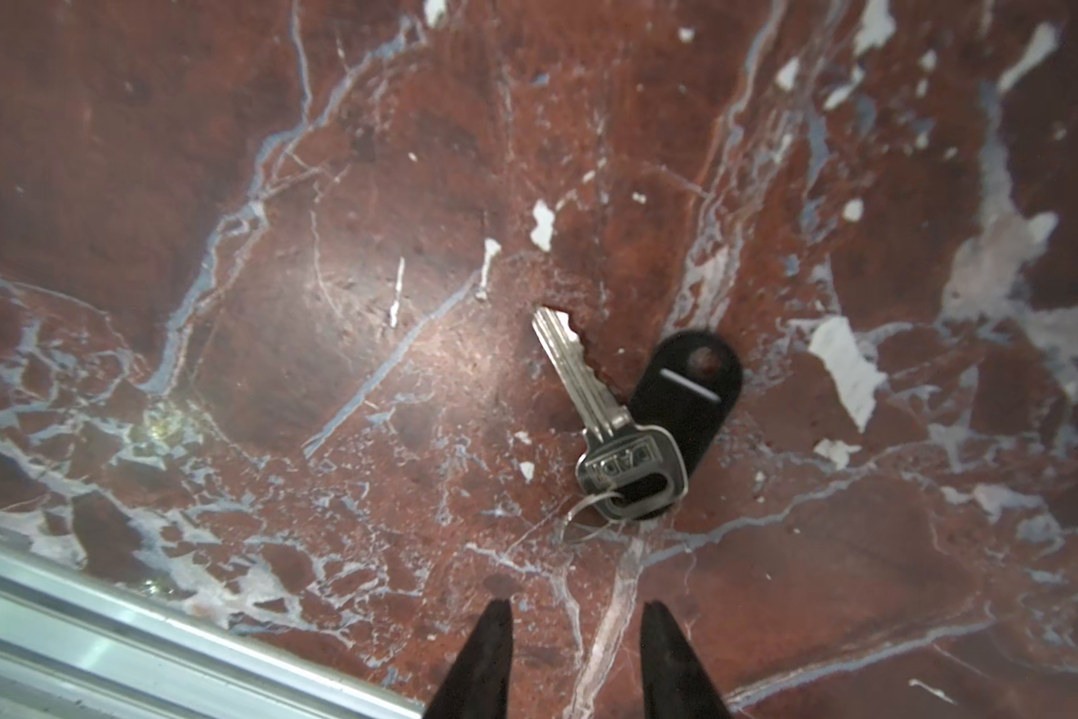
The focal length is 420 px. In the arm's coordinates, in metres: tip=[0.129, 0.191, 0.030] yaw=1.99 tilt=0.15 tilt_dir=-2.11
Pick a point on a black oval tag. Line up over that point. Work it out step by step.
Black oval tag: at (691, 390)
Where the gripper would land: (573, 545)
Gap right in the picture ≈ 0.027 m
Gap up in the picture ≈ 0.044 m
Picture right, in the arm's axes = (cos(yaw), sin(yaw)) = (cos(1.99), sin(1.99)) = (-0.407, 0.913)
Picture up, in the arm's axes = (-sin(yaw), cos(yaw)) = (-0.913, -0.407)
Move = gap right × picture right + gap up × picture up = 0.027 × (-0.407, 0.913) + 0.044 × (-0.913, -0.407) = (-0.051, 0.007) m
Goal = tip + move = (0.129, 0.191) + (-0.051, 0.007) = (0.078, 0.198) m
Distance to move = √((-0.051)² + 0.007²) = 0.051 m
Lined up already (within 0.02 m)? 0.051 ≥ 0.02, so no
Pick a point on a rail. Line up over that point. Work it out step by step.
Rail: at (149, 650)
Where the gripper would land: (573, 545)
Gap right in the picture ≈ -0.142 m
Gap up in the picture ≈ -0.048 m
Picture right, in the arm's axes = (cos(yaw), sin(yaw)) = (cos(1.99), sin(1.99)) = (-0.407, 0.913)
Picture up, in the arm's axes = (-sin(yaw), cos(yaw)) = (-0.913, -0.407)
Move = gap right × picture right + gap up × picture up = -0.142 × (-0.407, 0.913) + (-0.048) × (-0.913, -0.407) = (0.102, -0.110) m
Goal = tip + move = (0.129, 0.191) + (0.102, -0.110) = (0.231, 0.081) m
Distance to move = √(0.102² + (-0.110)²) = 0.150 m
Lined up already (within 0.02 m)? 0.150 ≥ 0.02, so no
